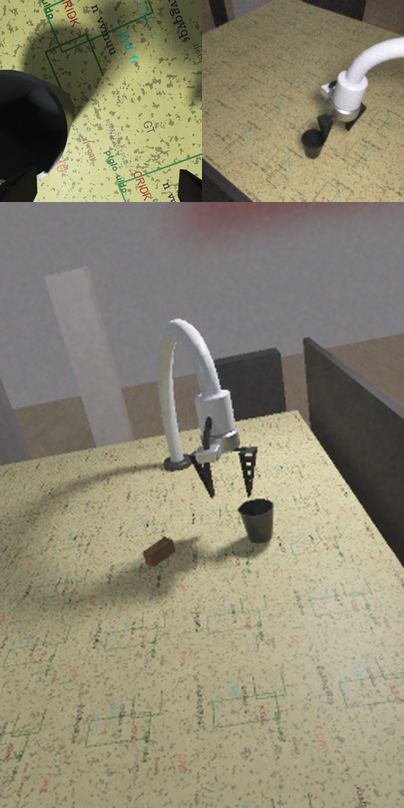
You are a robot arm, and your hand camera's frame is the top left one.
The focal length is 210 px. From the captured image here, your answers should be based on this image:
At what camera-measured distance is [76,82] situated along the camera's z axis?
8.14 inches

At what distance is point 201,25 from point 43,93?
16.0cm

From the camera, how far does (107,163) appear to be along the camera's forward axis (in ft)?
0.700

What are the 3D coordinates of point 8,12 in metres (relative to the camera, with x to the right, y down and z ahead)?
(-0.088, -0.085, 0.204)

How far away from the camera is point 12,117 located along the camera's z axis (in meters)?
0.194

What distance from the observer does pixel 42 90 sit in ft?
0.676

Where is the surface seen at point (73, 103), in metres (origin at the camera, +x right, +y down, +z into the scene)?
(-0.027, 0.003, 0.209)

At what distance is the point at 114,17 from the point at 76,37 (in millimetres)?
40

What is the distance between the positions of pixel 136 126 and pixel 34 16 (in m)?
0.144

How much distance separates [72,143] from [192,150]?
118 millimetres

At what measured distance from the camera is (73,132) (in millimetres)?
213

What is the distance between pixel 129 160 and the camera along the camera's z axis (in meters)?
0.211

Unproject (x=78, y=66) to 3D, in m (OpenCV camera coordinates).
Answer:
(-0.021, -0.033, 0.205)

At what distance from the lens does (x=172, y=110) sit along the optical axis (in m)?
0.202

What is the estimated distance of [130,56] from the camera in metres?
0.200

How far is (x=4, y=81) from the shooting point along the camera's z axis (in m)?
0.152

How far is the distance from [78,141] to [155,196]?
0.095 m
